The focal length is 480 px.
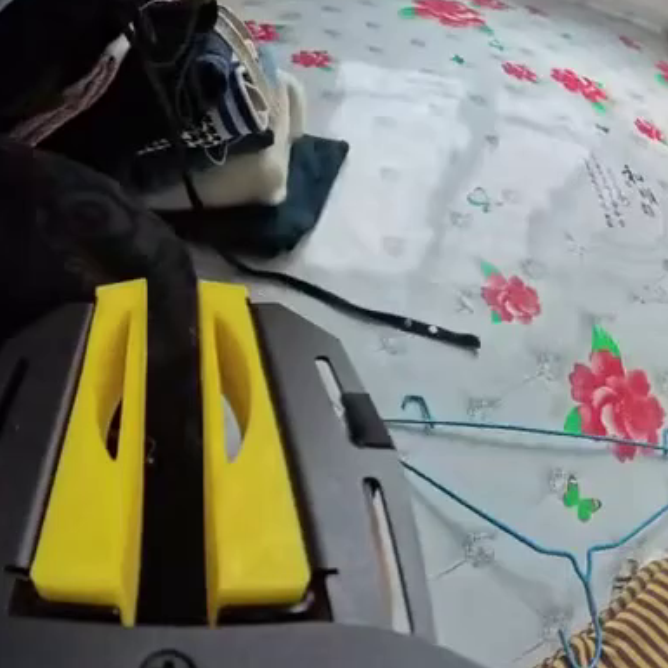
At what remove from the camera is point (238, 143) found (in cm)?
52.2

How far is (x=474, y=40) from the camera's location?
1048 mm

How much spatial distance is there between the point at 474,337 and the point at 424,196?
233 millimetres

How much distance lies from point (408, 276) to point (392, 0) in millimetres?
924

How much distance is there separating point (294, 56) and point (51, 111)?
646 mm

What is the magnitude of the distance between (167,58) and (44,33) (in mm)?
117

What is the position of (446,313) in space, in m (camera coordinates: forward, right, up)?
(0.599, 0.136, 0.023)

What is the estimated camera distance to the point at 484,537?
466 millimetres

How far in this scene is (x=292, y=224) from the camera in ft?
1.94

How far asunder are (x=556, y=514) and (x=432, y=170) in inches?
19.68

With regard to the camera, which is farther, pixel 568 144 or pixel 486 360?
pixel 568 144

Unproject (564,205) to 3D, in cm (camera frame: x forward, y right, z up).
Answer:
(75.5, 37.9, 18.9)

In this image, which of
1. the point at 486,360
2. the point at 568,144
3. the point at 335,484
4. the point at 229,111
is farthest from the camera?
the point at 568,144

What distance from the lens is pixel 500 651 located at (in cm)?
41.0

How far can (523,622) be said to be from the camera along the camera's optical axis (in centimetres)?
42.7

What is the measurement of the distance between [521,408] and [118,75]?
535 millimetres

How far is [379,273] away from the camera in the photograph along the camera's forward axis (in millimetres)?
615

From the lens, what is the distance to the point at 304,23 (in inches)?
38.92

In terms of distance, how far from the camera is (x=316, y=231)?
63.7cm

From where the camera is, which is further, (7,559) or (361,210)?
(361,210)

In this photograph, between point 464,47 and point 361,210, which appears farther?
point 464,47

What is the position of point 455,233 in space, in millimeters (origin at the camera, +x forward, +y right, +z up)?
(676, 171, 132)

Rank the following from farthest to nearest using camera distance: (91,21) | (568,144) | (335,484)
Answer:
(568,144), (91,21), (335,484)
